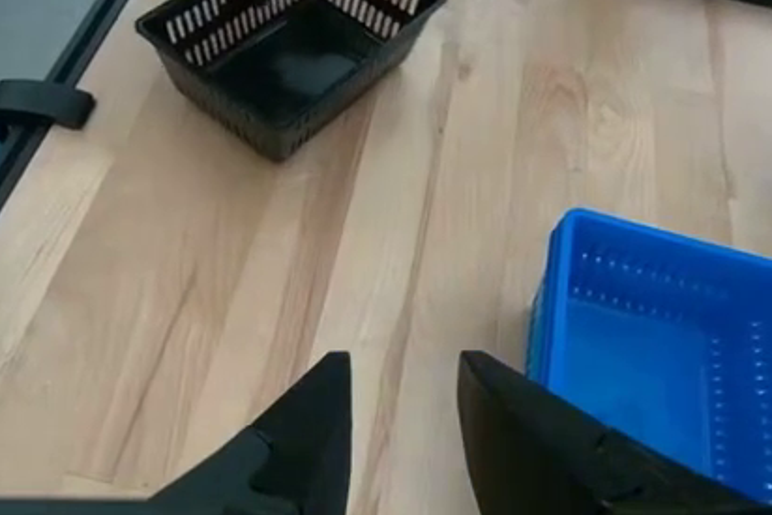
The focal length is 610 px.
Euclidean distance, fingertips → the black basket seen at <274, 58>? 33.8cm.
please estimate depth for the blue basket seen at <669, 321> 31.8cm.
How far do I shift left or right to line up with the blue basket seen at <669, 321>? 16.0cm to the right.
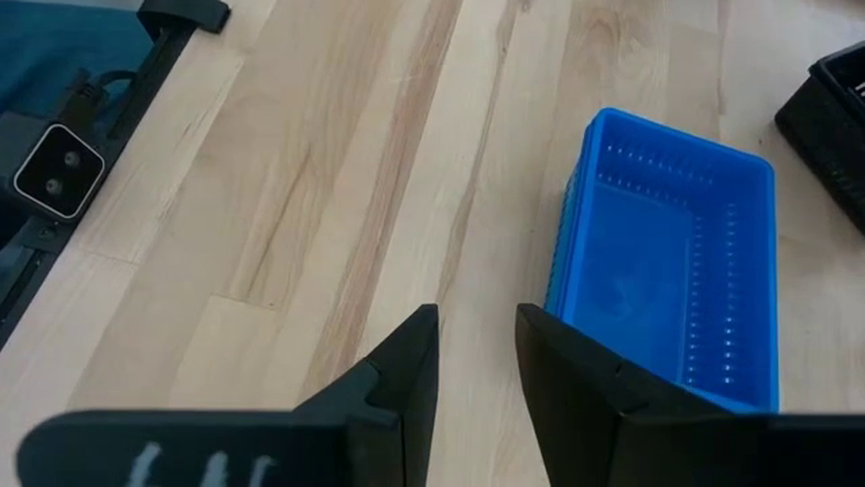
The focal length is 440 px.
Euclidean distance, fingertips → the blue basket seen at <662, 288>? 23.6cm.
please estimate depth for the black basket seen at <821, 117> 32.7cm.
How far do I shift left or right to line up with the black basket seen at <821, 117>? 28.0cm to the right.
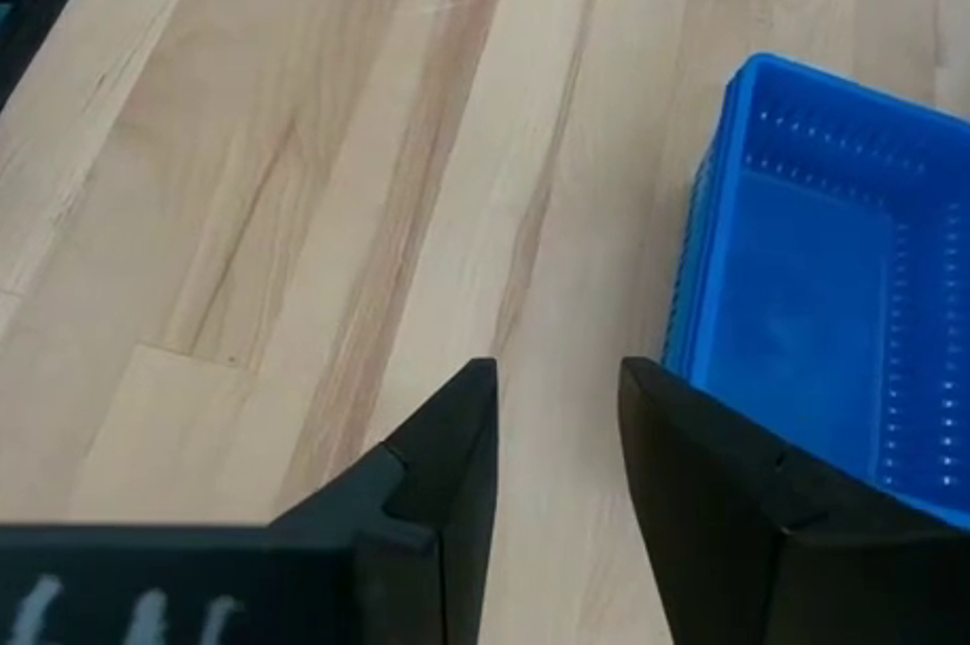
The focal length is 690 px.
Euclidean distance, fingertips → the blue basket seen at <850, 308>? 24.2cm.
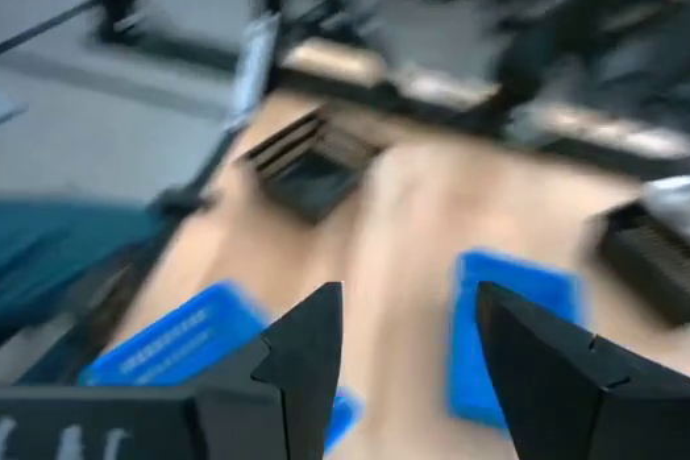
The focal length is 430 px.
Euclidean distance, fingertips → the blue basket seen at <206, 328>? 29.0cm.
